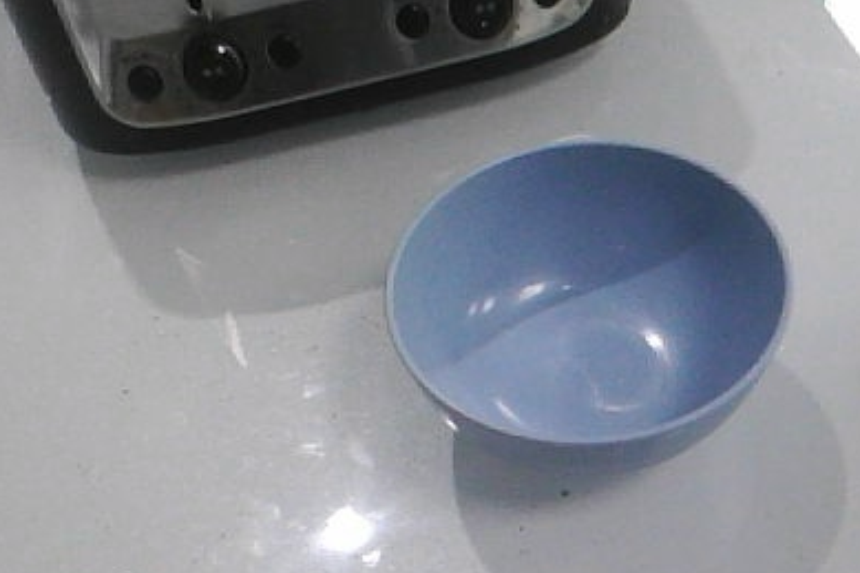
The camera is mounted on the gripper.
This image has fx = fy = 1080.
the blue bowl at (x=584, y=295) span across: 13.2 cm
